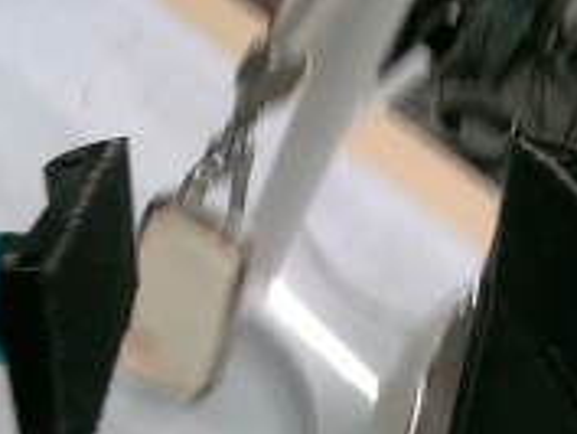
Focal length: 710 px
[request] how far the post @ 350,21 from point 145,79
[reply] 7.4 inches.
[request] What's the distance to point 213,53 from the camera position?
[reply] 16.0 inches.
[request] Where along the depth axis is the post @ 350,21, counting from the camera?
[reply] 8.3 inches.
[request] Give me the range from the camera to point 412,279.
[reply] 12.6 inches.
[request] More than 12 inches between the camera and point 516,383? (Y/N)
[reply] N.
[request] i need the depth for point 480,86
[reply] 65.8 inches.
